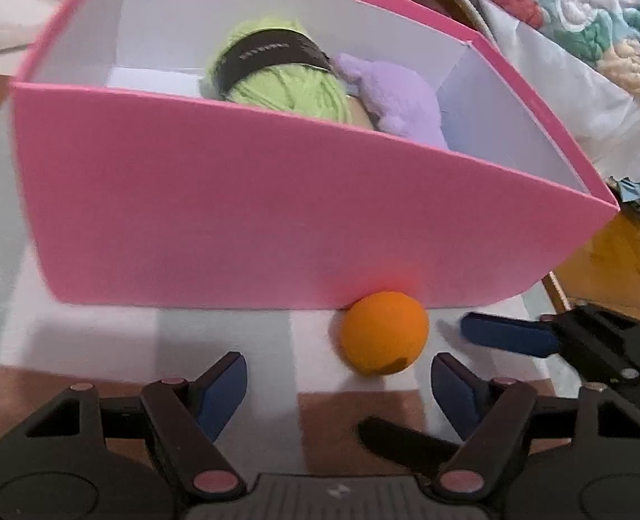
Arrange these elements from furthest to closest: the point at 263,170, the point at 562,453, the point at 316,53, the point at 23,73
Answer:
1. the point at 316,53
2. the point at 263,170
3. the point at 23,73
4. the point at 562,453

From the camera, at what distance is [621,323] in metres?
0.172

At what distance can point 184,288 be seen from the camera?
16.8 centimetres

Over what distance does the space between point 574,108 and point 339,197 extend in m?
0.338

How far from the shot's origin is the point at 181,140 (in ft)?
0.348

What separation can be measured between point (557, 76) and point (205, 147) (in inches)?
14.17

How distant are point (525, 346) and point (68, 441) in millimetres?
201

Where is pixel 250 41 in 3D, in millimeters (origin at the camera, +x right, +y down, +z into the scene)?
(-42, -130, 223)

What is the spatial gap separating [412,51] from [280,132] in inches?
9.93

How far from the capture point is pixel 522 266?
0.220m

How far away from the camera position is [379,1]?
26.4 centimetres

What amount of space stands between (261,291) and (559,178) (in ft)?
0.651

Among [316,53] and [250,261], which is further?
[316,53]

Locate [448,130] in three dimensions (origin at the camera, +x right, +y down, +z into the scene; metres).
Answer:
(0.109, -0.111, 0.333)

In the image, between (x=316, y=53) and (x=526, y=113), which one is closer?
(x=316, y=53)

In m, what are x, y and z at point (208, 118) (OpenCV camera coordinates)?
(-0.029, -0.037, 0.102)

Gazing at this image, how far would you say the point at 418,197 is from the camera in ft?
0.488

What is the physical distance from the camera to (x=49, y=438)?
0.063 m

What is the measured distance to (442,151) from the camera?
5.15 inches

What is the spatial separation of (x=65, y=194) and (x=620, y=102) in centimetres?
46.5

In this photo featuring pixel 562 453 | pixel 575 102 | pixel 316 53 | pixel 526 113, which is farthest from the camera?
pixel 575 102

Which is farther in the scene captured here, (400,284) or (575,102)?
(575,102)

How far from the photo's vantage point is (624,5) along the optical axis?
0.247 m
